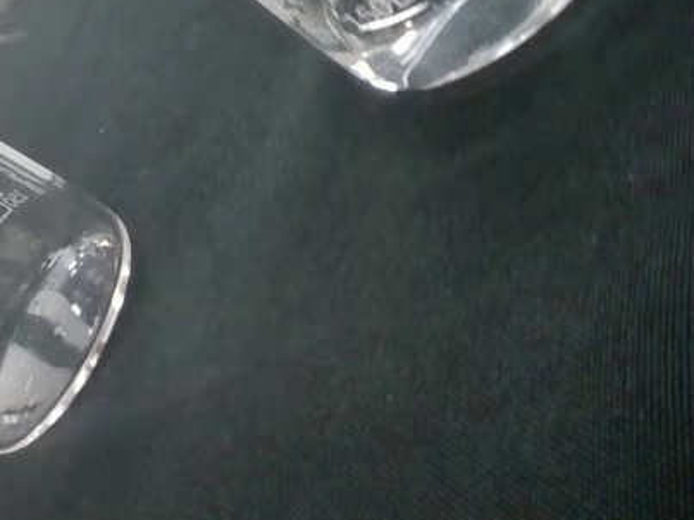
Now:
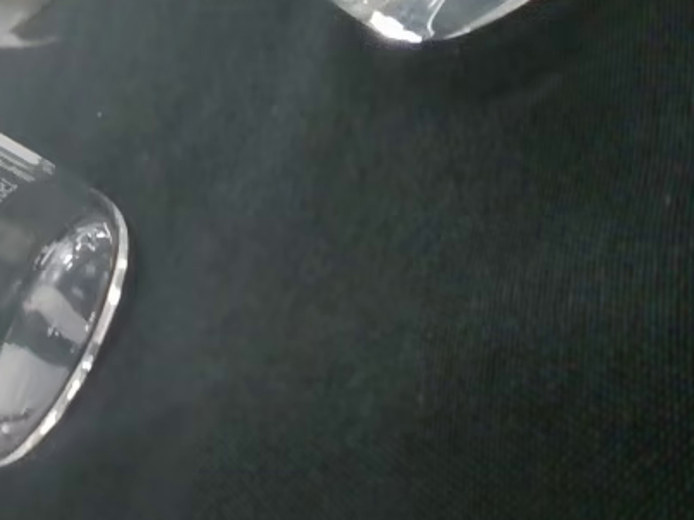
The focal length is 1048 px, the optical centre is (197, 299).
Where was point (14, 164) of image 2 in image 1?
[27, 178]
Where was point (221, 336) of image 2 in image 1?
[216, 340]
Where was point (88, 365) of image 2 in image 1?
[93, 363]
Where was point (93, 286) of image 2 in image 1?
[98, 291]
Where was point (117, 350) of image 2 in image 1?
[121, 350]
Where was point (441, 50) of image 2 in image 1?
[416, 100]
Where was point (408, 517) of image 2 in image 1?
[376, 495]
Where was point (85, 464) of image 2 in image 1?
[89, 451]
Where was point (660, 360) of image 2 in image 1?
[581, 370]
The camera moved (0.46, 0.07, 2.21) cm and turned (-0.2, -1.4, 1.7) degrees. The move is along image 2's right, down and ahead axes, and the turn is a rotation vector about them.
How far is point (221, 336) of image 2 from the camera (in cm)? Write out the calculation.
Same point in image 1: (216, 340)
Lens distortion: small
With the camera's turn undone = (216, 340) rotated by (0.2, 1.4, -1.7) degrees = (243, 335)
Parallax in x = 243 - 221 = 22 px
Pixels from centre = 243 - 197 = 46 px
Depth = (focal length * move right - pixels from centre * move ahead) / parallax = (1048 * 0.46 - 46 * 2.21) / 22 = (482.08 - 101.66) / 22 = 380.42 / 22 = 17.3 cm
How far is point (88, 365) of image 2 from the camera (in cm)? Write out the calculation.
Same point in image 1: (93, 363)
Lens distortion: small
With the camera's turn undone = (93, 363) rotated by (0.2, 1.4, -1.7) degrees = (121, 362)
Parallax in x = 121 - 88 = 33 px
Pixels from centre = 121 - 197 = -76 px
Depth = (focal length * move right - pixels from centre * move ahead) / parallax = (1048 * 0.46 - (-76) * 2.21) / 33 = (482.08 - (-167.96)) / 33 = 650.04 / 33 = 19.7 cm
